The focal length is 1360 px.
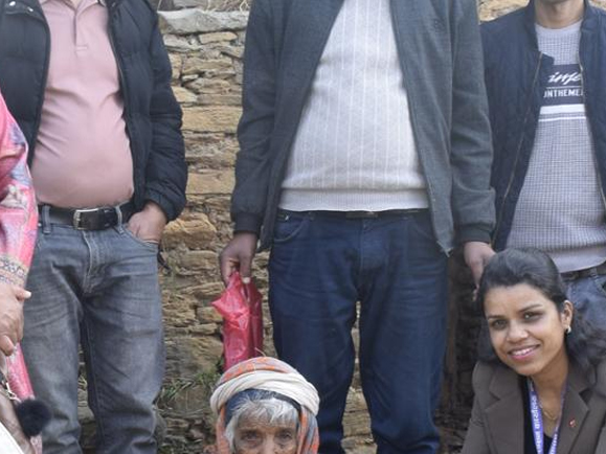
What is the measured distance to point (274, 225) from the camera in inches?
153

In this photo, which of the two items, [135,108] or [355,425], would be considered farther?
[355,425]

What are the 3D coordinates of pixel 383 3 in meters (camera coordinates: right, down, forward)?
(0.23, -0.63, 3.89)

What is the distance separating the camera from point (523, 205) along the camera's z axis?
4.09 m

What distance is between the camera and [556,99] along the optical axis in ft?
13.4

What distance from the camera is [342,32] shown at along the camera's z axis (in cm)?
386

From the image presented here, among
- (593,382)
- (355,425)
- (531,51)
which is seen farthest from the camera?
(355,425)

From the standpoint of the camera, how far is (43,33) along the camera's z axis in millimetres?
3598

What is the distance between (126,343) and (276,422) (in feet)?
2.23

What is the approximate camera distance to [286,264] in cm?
383

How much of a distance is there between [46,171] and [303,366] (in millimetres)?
891

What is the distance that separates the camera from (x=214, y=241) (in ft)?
15.9

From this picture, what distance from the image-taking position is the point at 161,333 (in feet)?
12.5

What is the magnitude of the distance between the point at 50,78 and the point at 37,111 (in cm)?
10

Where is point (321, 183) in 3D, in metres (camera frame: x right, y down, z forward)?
(0.05, -0.12, 3.79)

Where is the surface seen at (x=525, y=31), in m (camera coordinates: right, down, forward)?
(0.67, -0.59, 4.14)

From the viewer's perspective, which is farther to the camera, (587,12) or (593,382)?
(587,12)

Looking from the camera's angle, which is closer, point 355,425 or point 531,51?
point 531,51

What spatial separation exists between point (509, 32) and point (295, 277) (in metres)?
1.02

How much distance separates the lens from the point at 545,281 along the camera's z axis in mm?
3400

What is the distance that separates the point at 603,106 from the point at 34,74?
1.66m

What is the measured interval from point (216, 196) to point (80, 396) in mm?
849

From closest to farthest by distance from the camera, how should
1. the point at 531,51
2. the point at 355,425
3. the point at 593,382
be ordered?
the point at 593,382 < the point at 531,51 < the point at 355,425
